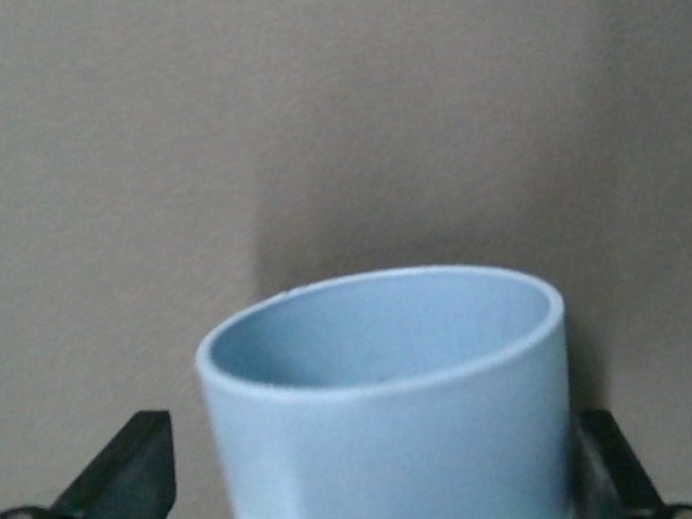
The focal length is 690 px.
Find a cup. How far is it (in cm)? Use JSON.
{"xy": [391, 403], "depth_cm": 12.1}
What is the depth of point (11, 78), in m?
0.191
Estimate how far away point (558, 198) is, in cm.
17.9
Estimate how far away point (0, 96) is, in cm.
19.1
